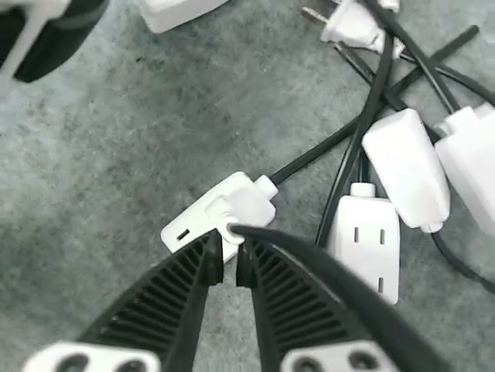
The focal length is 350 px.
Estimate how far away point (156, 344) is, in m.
0.08
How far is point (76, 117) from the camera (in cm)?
18.0
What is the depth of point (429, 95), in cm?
18.2
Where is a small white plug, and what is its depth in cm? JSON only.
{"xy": [365, 236], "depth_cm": 16.0}
